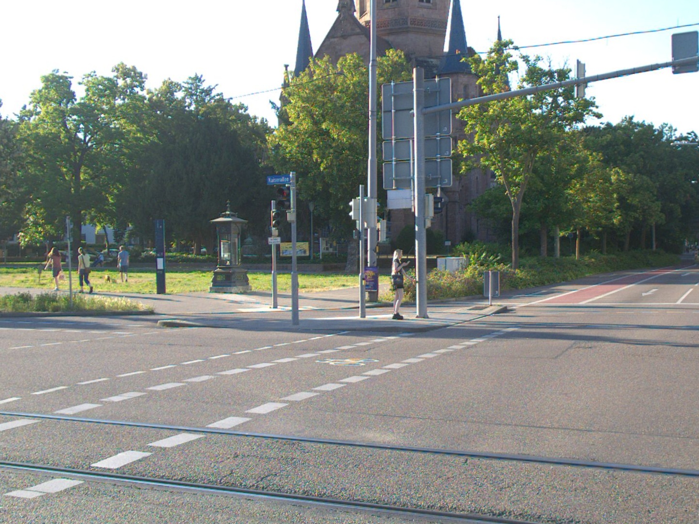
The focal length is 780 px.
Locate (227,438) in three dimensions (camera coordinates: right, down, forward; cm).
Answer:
(-107, 148, 701)

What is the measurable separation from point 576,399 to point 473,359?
356 centimetres

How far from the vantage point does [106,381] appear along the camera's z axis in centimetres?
995

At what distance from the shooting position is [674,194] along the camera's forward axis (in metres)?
69.9

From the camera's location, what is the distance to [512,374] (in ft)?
33.5

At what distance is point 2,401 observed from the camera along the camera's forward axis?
29.4ft

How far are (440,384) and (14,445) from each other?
4.73 metres

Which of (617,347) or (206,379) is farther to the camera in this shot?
(617,347)

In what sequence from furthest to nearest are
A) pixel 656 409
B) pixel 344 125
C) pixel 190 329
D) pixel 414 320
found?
pixel 344 125
pixel 414 320
pixel 190 329
pixel 656 409

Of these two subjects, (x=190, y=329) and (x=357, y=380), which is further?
(x=190, y=329)

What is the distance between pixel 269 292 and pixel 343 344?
19014mm

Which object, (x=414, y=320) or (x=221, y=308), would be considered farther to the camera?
(x=221, y=308)

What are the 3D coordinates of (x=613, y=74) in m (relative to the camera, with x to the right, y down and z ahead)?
(6.34, -4.29, 18.43)

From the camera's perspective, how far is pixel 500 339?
1503 centimetres

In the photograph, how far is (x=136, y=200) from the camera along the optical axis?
64.6 meters

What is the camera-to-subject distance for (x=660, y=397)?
8.34 m

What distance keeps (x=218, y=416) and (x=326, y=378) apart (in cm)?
256

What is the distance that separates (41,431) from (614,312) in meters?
17.3

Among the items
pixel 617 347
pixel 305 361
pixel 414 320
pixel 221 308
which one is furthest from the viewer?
pixel 221 308

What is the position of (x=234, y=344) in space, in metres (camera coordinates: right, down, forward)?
(-2.12, 1.45, 14.77)

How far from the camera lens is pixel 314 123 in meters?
54.7

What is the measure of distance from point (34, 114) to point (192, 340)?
67.4 meters

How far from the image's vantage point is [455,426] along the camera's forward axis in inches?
281
